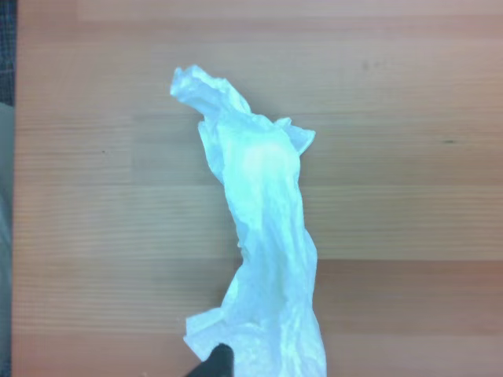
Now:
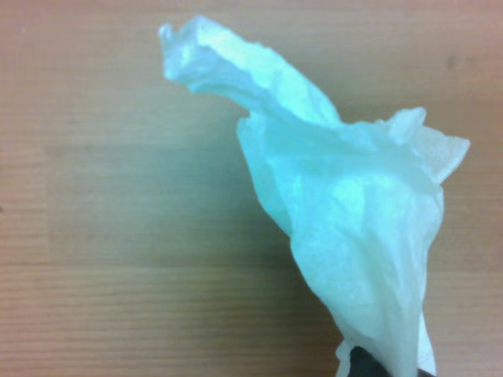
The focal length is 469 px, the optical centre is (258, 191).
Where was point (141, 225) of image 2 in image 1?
[184, 161]
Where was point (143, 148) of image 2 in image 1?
[185, 118]
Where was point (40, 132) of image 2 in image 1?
[128, 107]
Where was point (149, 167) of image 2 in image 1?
[189, 128]
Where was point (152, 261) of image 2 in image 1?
[190, 181]
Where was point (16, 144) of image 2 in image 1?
[114, 114]
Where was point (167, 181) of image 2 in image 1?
[199, 136]
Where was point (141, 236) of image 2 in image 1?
[184, 167]
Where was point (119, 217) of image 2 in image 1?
[171, 156]
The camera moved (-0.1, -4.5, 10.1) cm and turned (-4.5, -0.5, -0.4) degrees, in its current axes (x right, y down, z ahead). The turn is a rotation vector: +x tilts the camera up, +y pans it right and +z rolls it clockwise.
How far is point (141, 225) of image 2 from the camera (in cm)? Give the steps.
Match in image 1: (184, 161)
Lens distortion: small
Corrected for the turn = (184, 161) rotated by (4.5, 0.5, 0.4) degrees = (188, 123)
Parallax in y = 123 − 225 = -102 px
Pixels from centre = 123 − 191 = -68 px
Depth = (focal length × move down − pixels from centre × move ahead) / parallax = (469 × (-4.5) − (-68) × 10.1) / (-102) = (-2110.5 − (-686.8)) / (-102) = -1423.7 / (-102) = 14.0 cm
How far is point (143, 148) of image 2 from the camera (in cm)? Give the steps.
Match in image 1: (185, 118)
Lens distortion: small
Corrected for the turn = (185, 118) rotated by (4.5, 0.5, 0.4) degrees = (189, 79)
Parallax in y = 79 − 148 = -69 px
Pixels from centre = 79 − 191 = -112 px
Depth = (focal length × move down − pixels from centre × move ahead) / parallax = (469 × (-4.5) − (-112) × 10.1) / (-69) = (-2110.5 − (-1131.2)) / (-69) = -979.3 / (-69) = 14.2 cm
